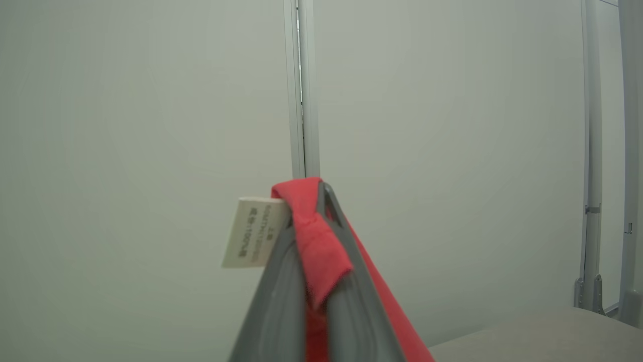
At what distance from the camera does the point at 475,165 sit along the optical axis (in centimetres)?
73.9

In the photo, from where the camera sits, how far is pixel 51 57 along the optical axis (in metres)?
0.446

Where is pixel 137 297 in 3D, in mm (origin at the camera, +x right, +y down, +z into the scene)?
(-395, 267, 517)

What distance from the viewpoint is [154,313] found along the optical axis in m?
0.526

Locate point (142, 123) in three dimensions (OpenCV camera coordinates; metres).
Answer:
(-0.372, -0.105, 0.506)

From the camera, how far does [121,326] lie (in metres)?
0.509

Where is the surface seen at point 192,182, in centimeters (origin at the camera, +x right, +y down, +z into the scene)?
(-28.2, 2.0, 54.0)

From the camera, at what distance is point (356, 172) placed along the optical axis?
648mm

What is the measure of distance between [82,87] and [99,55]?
0.239 ft

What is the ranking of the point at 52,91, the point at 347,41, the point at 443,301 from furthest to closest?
the point at 443,301 → the point at 347,41 → the point at 52,91

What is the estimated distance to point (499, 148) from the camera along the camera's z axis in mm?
759

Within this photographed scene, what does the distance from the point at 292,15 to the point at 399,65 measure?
1.006 feet

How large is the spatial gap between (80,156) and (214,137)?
0.260m

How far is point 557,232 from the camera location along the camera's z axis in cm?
82.7

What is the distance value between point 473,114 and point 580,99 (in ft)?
1.609

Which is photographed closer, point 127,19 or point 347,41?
point 127,19

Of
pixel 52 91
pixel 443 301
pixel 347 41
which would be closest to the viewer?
pixel 52 91

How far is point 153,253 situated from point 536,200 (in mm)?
1124

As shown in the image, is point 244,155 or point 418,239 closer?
point 244,155

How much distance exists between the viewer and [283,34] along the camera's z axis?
23.08 inches

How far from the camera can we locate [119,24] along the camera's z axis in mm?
481

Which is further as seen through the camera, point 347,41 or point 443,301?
point 443,301

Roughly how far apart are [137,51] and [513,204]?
109.9cm
